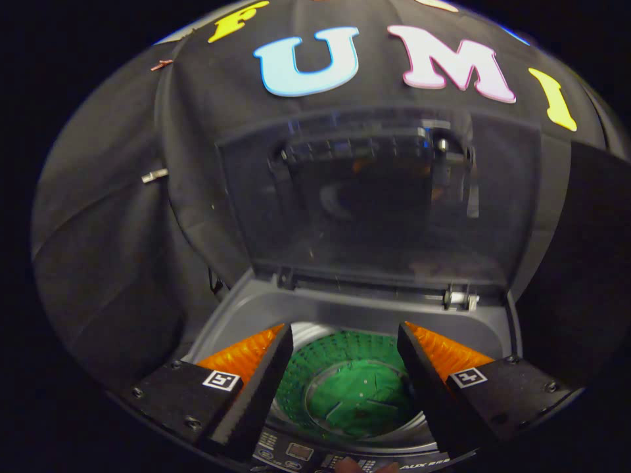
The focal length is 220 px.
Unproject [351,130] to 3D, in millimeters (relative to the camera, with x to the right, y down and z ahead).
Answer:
(29, -109, 169)

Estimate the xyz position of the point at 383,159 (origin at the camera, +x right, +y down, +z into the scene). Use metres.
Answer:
(0.058, -0.078, 0.172)

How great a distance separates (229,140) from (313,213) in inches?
6.02

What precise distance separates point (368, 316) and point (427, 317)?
0.249 feet

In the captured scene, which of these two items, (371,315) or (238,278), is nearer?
(371,315)

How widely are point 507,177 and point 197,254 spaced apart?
3.374ft

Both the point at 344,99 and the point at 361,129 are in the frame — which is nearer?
the point at 361,129

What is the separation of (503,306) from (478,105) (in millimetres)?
563

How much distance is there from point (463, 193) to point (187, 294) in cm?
111.4

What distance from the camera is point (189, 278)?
871 millimetres

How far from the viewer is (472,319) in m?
0.179

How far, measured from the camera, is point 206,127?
1.898 feet

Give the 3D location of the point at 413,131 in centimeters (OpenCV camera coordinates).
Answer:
(7.9, -10.5, 14.9)

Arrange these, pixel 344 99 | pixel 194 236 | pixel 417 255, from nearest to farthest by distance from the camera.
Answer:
pixel 417 255 < pixel 344 99 < pixel 194 236

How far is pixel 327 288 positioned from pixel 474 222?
8.32 inches

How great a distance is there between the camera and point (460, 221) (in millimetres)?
174

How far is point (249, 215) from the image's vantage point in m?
0.277

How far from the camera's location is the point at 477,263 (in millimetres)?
184

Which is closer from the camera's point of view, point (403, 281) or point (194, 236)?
point (403, 281)

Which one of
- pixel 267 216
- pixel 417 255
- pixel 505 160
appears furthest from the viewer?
pixel 267 216

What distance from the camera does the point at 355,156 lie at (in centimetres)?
18.0

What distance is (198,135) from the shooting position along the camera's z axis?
60.0 centimetres

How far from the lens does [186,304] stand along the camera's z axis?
0.890 m
